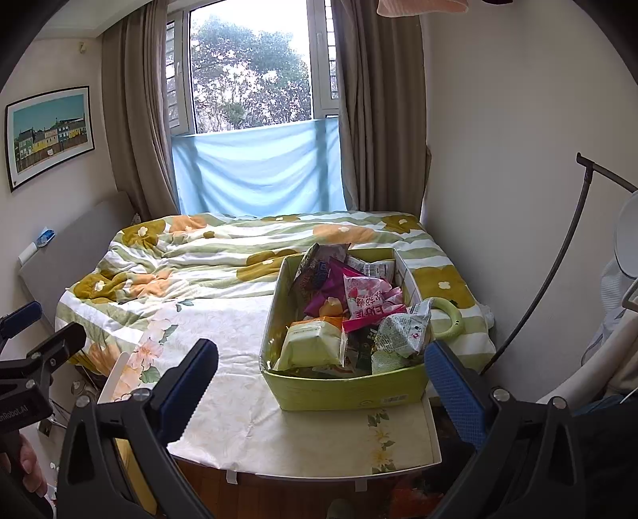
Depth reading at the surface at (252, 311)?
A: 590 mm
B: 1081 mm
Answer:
A
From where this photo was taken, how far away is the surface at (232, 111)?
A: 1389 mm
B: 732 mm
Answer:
A
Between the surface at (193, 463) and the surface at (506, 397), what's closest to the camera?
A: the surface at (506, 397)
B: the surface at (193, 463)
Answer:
A
